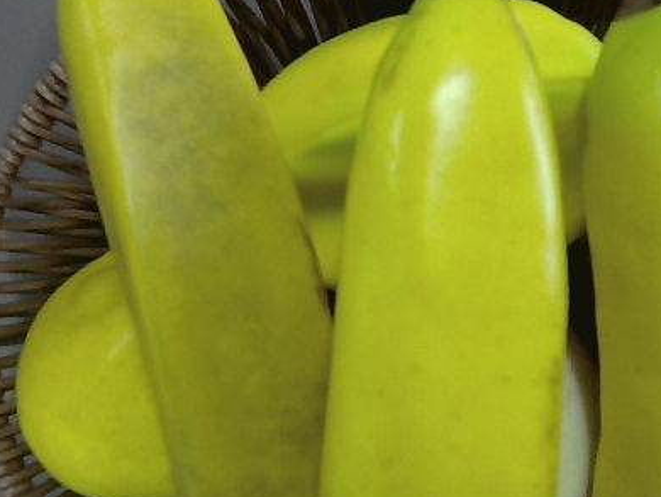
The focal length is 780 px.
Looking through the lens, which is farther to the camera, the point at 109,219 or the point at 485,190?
the point at 109,219

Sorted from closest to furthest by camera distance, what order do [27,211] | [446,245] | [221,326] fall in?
[446,245] < [221,326] < [27,211]

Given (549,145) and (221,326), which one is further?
(221,326)

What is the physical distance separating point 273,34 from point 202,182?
0.258ft

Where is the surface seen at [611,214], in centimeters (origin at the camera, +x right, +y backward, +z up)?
(5.6, -15.5, 0.7)

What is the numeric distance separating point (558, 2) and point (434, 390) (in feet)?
0.440

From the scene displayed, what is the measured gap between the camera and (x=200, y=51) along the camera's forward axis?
0.537 ft

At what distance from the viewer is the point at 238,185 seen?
0.520 feet

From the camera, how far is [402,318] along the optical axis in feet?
0.381

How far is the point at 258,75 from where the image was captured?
0.229 m

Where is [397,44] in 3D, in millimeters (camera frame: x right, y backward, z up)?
(11, -126, 33)

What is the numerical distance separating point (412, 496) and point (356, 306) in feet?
0.097

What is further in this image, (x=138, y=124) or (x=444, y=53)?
(x=138, y=124)

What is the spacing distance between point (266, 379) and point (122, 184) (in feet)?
0.156

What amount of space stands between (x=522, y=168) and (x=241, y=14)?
0.119 meters

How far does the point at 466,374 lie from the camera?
115mm

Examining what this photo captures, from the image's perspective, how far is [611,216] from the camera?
0.509ft

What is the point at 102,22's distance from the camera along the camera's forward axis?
0.161 meters

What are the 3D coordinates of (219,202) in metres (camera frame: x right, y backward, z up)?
(-0.022, -0.157, 0.009)

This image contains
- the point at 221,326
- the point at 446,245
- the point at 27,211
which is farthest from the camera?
the point at 27,211

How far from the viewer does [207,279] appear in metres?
0.154

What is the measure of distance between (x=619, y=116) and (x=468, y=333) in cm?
6.6

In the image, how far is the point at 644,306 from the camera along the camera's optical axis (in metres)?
0.150
